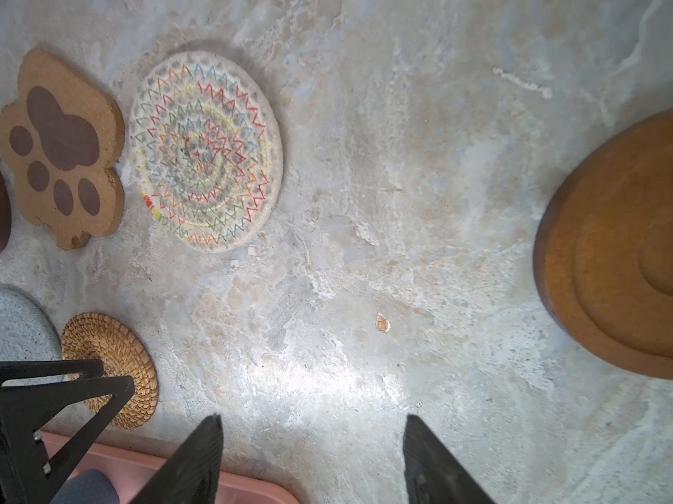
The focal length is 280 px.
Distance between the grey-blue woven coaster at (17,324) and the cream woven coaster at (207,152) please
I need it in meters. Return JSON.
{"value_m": 0.265}

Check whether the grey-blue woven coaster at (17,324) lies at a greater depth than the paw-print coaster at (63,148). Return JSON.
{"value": true}

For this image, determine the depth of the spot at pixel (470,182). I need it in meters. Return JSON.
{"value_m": 0.151}

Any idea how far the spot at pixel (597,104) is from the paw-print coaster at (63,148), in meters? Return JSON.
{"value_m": 0.309}

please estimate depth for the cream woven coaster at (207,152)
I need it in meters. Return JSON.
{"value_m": 0.168}

